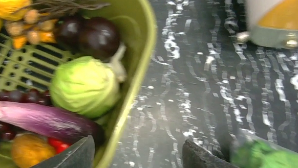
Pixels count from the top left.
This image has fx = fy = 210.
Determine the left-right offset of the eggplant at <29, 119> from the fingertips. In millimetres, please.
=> Left 133 millimetres
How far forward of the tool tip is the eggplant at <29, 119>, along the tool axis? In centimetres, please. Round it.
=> 8 centimetres
